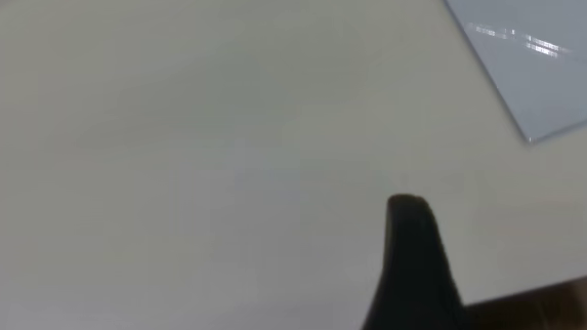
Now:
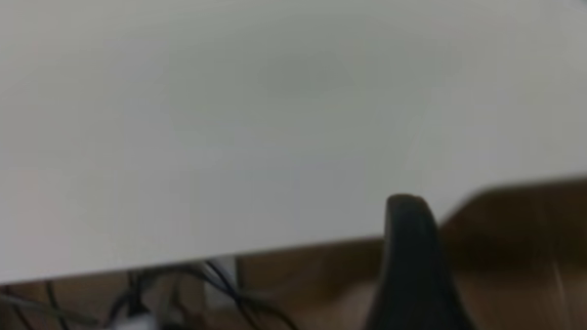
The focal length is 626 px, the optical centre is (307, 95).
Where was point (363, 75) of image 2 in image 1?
[347, 218]
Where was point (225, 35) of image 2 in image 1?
[230, 195]
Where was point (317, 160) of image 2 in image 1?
[317, 297]
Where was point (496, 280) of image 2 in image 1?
out of view
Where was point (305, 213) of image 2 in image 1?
out of view
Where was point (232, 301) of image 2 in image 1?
out of view
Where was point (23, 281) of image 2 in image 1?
out of view
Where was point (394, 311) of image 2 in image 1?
on the gripper
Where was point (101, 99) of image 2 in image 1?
[133, 264]
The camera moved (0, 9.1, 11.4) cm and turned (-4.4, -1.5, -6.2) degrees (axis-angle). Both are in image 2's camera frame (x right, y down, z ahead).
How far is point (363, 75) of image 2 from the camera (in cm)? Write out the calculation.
In image 1: (347, 218)
Lens distortion: small
Corrected for the turn = (347, 218) rotated by (4.4, 1.5, 6.2) degrees = (352, 173)
Parallax in y = 173 - 75 = 98 px
Pixels from centre = 173 - 95 = 78 px
Depth = (focal length * move down - pixels from centre * move ahead) / parallax = (626 * 9.1 - 78 * 11.4) / 98 = (5696.6 - 889.2) / 98 = 4807.4 / 98 = 49.1 cm
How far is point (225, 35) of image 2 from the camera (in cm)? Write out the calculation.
In image 1: (230, 195)
Lens distortion: small
Corrected for the turn = (230, 195) rotated by (4.4, 1.5, 6.2) degrees = (240, 138)
Parallax in y = 138 - 35 = 103 px
Pixels from centre = 138 - 95 = 43 px
Depth = (focal length * move down - pixels from centre * move ahead) / parallax = (626 * 9.1 - 43 * 11.4) / 103 = (5696.6 - 490.2) / 103 = 5206.4 / 103 = 50.5 cm
